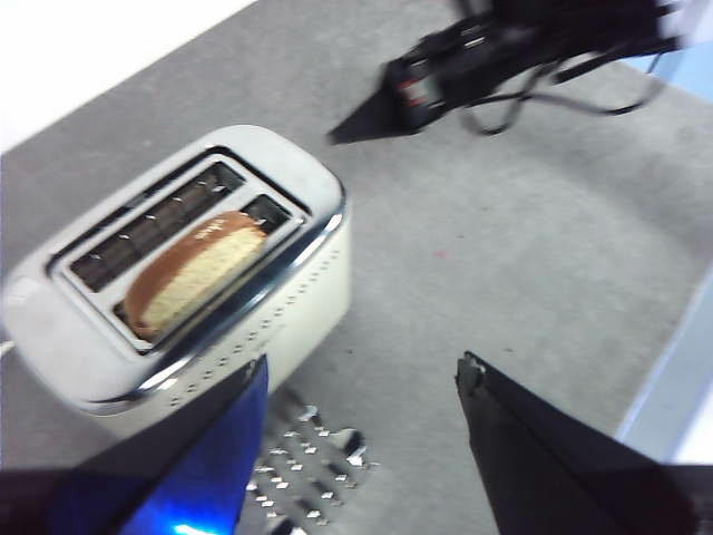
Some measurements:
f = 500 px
Question: Right or left: which way to slide the gripper toward the toaster near 281,305?
(a) right (b) left
Answer: b

